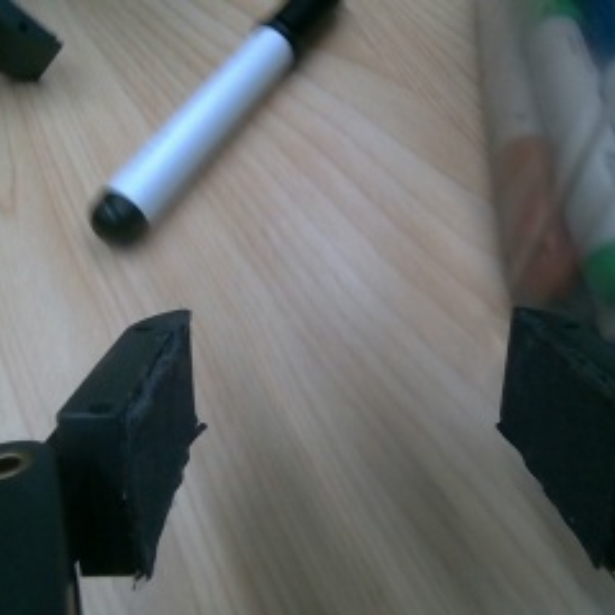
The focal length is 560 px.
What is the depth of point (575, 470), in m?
0.079
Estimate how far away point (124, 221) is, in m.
0.150
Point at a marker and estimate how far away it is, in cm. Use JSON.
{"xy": [149, 183], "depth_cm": 15.2}
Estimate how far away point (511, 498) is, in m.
0.121
